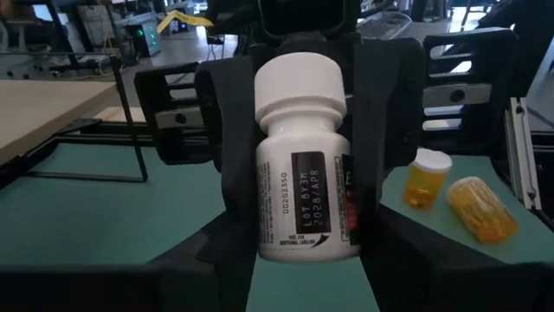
End to end, the white bottle spans about 7 cm.
Side to side, the width of the white bottle is about 3 cm.
The range from the camera to the white cap at (300,74) is 9 cm.
